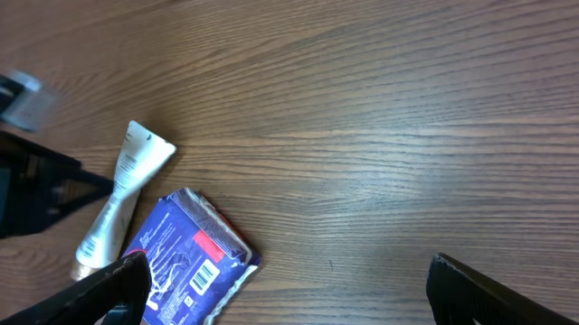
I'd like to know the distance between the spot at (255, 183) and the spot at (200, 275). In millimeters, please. Somewhere around 114 millimeters.
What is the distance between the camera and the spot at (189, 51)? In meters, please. Estimated at 0.403 meters.
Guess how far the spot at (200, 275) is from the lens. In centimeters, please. It's about 29.4 centimeters away.
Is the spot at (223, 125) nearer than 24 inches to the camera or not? Yes.
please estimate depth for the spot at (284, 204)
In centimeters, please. Roughly 33.0 centimeters from the viewpoint.
